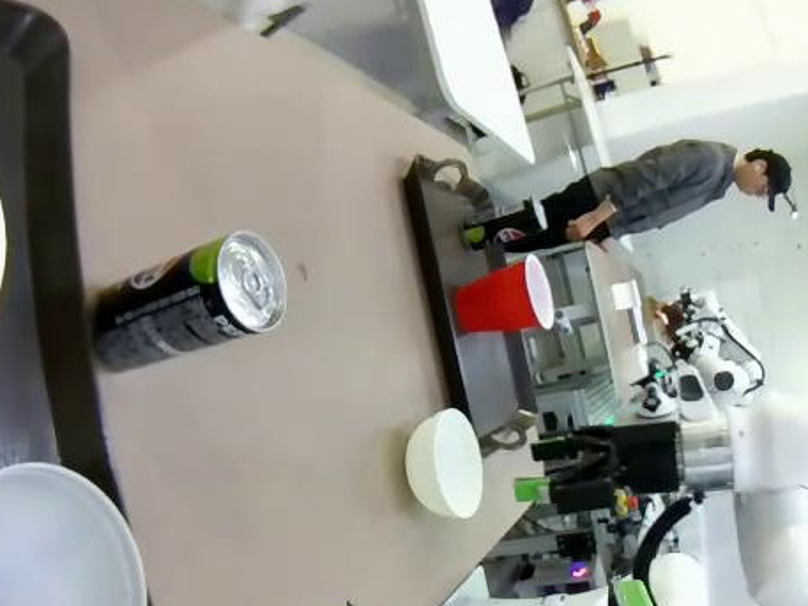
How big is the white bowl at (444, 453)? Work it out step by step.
Physical size ~ 10.2 cm
Opposite edges: (443, 410), (443, 515)
Size in the image = 515 - 410 = 105 px
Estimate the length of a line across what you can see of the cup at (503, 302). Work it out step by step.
Physical size ~ 7.8 cm
Opposite edges: (493, 273), (514, 331)
Size in the image = sqrt((514 - 493)**2 + (331 - 273)**2) = 62 px
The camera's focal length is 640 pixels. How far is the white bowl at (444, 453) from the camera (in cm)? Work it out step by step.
Distance from the camera = focal length * physical size / size in the image = 640 * 10.2 / 105 = 62.2 cm
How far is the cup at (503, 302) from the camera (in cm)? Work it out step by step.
Distance from the camera = focal length * physical size / size in the image = 640 * 7.8 / 62 = 80.5 cm
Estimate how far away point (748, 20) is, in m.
3.248
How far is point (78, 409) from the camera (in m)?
0.293
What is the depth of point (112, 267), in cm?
34.8
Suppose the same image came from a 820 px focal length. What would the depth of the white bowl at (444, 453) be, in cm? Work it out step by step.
Distance from the camera = focal length * physical size / size in the image = 820 * 10.2 / 105 = 79.7 cm
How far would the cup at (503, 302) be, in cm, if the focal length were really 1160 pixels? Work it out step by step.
Distance from the camera = focal length * physical size / size in the image = 1160 * 7.8 / 62 = 145.9 cm
